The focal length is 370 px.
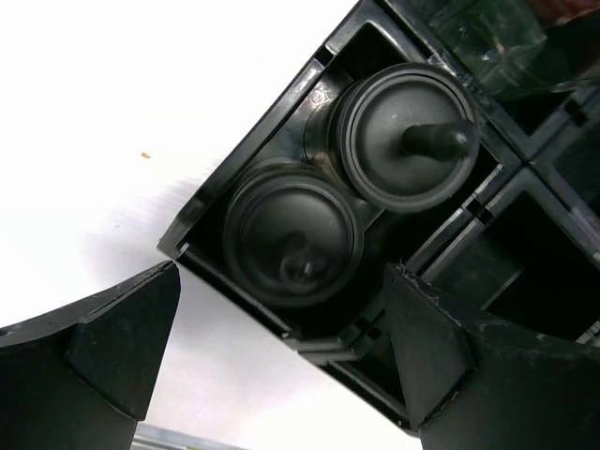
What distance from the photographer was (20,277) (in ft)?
0.852

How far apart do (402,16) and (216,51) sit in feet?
0.401

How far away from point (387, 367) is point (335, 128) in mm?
215

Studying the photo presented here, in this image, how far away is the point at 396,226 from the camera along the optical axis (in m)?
0.248

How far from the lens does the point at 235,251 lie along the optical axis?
0.160 meters

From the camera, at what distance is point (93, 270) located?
0.865 ft

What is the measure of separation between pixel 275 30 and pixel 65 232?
0.199 m

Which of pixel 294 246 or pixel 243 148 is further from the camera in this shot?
pixel 243 148

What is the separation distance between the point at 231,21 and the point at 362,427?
333 mm

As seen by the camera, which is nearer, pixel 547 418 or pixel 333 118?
pixel 547 418

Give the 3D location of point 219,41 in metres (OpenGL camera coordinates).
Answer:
(-0.048, 0.122, -0.238)

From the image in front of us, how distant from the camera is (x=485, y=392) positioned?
0.069 metres

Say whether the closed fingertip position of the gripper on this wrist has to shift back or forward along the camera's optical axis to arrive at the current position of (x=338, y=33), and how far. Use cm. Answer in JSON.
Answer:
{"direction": "forward", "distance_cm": 2.4}

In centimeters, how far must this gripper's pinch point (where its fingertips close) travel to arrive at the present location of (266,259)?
1.3

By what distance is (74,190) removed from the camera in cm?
25.0

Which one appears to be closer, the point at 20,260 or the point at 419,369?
the point at 419,369

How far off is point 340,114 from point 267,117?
0.137ft

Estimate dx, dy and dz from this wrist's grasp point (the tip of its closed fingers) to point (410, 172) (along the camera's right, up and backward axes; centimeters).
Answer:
(5.5, 4.1, -0.6)

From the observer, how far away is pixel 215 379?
29.3 cm

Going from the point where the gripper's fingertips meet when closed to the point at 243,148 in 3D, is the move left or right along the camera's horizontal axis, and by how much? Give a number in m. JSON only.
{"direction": "left", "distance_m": 0.019}

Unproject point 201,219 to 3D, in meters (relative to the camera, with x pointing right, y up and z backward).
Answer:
(-0.048, 0.005, -0.192)

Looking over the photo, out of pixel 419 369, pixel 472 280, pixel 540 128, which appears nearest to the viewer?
pixel 419 369

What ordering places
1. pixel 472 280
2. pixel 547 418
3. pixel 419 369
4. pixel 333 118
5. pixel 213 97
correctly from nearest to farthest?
pixel 547 418, pixel 419 369, pixel 333 118, pixel 213 97, pixel 472 280

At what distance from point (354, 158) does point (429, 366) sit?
0.087m

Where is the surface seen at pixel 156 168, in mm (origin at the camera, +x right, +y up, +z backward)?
(-94, 41, -252)

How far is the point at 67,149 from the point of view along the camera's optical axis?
0.798 ft

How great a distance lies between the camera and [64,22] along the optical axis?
227 mm
